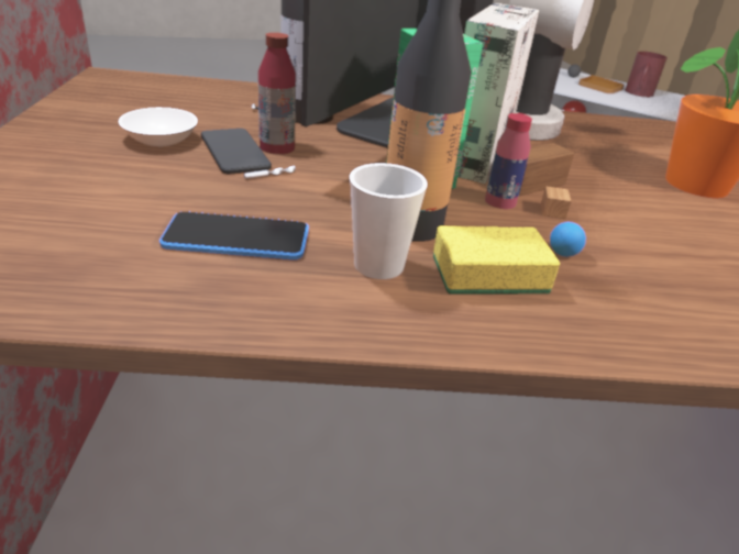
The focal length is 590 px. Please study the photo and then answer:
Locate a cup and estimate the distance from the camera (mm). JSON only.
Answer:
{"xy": [384, 217], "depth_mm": 557}

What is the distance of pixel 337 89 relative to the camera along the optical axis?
74.5 cm

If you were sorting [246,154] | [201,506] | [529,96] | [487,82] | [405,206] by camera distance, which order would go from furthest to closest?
[201,506] → [529,96] → [246,154] → [487,82] → [405,206]

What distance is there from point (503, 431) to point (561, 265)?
2.458 feet

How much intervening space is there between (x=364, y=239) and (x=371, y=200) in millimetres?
47

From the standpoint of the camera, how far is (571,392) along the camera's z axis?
522mm

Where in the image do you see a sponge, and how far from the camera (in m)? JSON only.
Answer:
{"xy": [494, 261], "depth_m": 0.582}

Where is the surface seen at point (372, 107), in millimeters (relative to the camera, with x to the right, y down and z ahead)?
(5, -295, 1024)

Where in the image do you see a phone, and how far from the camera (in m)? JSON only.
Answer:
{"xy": [235, 235], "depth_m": 0.638}

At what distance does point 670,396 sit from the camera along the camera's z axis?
524 millimetres

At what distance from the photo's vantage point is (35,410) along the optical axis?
99.3 centimetres

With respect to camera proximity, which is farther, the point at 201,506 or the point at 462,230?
the point at 201,506

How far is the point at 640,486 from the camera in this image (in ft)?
4.01

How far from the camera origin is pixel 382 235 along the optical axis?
22.51 inches

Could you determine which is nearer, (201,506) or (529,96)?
(529,96)

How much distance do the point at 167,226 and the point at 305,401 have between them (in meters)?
0.78

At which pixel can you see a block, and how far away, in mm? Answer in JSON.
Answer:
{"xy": [555, 202], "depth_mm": 747}

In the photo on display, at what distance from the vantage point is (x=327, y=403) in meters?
1.34

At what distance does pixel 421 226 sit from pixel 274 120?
0.953 feet

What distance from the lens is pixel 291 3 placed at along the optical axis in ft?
2.82

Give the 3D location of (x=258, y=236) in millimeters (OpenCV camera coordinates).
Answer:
(-119, -43, 640)
